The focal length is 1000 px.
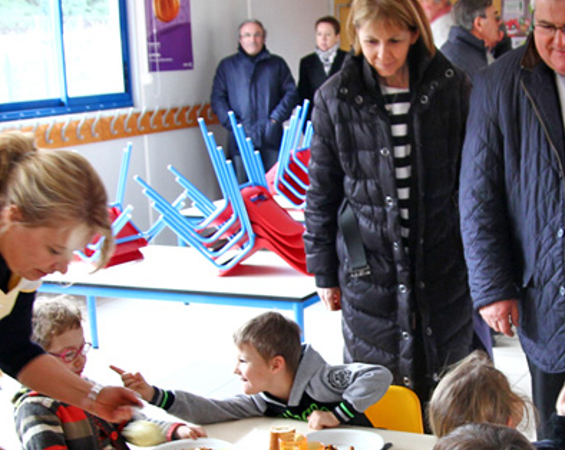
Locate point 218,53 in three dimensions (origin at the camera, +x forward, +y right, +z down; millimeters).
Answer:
(8811, -561, -1507)

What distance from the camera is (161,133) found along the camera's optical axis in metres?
8.11

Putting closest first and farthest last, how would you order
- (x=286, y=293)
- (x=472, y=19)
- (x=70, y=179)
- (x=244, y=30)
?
(x=70, y=179) → (x=286, y=293) → (x=472, y=19) → (x=244, y=30)

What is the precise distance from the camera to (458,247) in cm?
278

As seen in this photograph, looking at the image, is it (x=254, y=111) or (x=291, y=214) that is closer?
(x=291, y=214)

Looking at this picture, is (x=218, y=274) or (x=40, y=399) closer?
(x=40, y=399)

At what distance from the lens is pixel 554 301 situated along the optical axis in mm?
2461

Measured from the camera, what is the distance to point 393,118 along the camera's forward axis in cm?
274

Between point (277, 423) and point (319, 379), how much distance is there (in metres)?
0.17

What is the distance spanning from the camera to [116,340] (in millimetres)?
5708

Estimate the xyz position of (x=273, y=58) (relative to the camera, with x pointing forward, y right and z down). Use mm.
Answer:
(8296, -77, -1385)

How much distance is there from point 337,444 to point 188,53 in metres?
6.52

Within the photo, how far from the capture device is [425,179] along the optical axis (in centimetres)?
273

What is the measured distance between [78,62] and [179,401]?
17.7 feet

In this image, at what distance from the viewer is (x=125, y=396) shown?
2.09 m

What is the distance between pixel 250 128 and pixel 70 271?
3965 mm

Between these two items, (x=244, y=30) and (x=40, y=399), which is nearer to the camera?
(x=40, y=399)

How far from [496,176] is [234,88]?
19.4ft

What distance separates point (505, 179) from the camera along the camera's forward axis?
255cm

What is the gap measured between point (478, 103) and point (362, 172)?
39 cm

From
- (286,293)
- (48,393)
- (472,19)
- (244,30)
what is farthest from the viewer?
(244,30)

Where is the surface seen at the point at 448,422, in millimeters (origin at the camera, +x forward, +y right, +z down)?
(2074, 345, 411)

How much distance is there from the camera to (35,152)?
1795 mm
